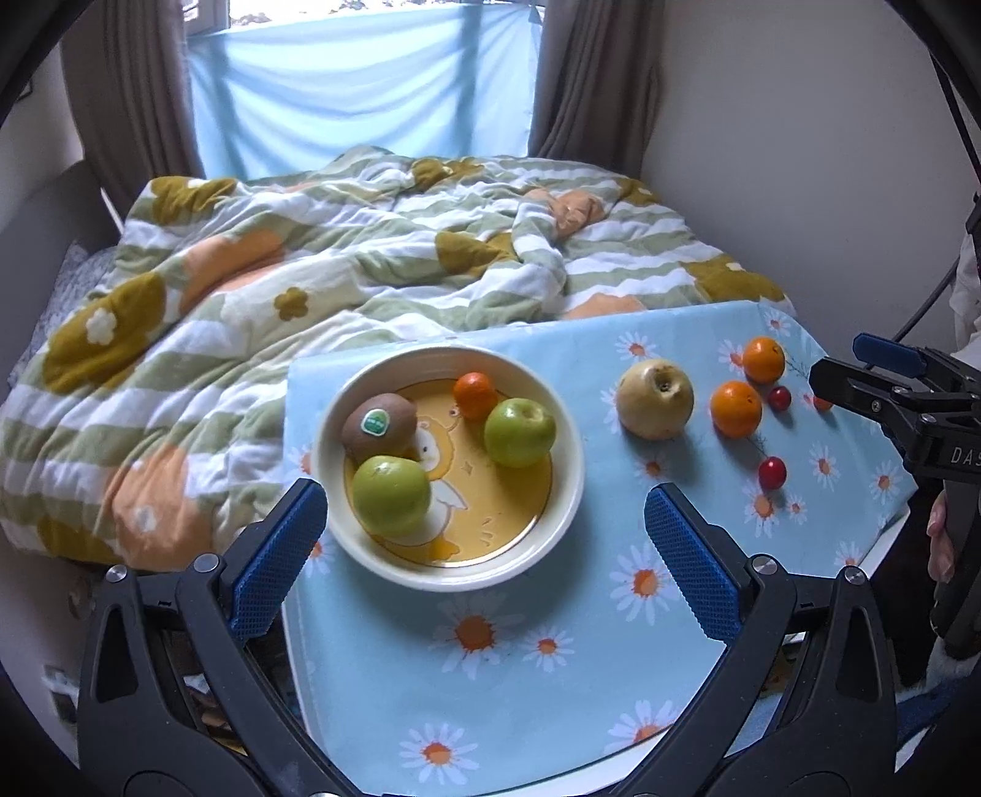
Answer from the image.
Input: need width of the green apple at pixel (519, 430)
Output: 5.1cm
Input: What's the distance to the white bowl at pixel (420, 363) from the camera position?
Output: 32.0cm
